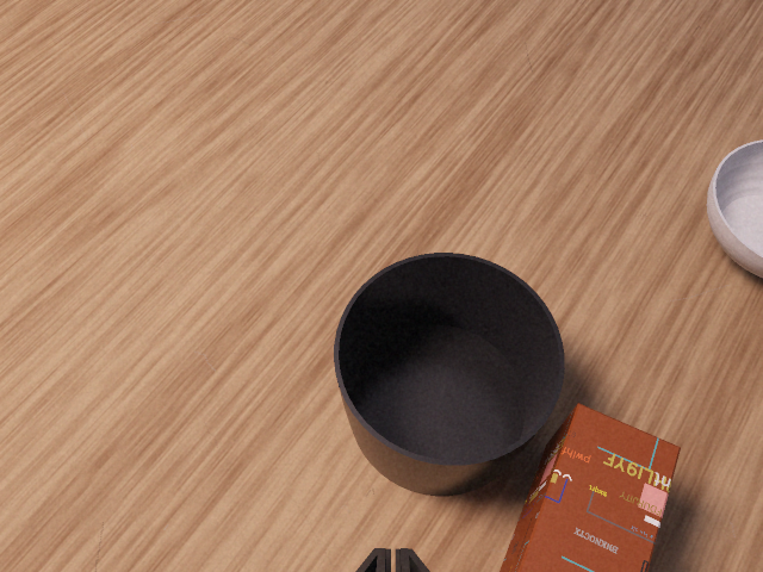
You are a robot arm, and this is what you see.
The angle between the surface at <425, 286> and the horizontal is 88 degrees.
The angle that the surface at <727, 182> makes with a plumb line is 34 degrees.
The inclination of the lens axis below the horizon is 61 degrees.
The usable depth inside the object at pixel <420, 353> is 6.1 centimeters.
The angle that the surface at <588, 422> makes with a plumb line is 90 degrees.
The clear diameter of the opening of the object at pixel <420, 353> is 8.4 centimeters.
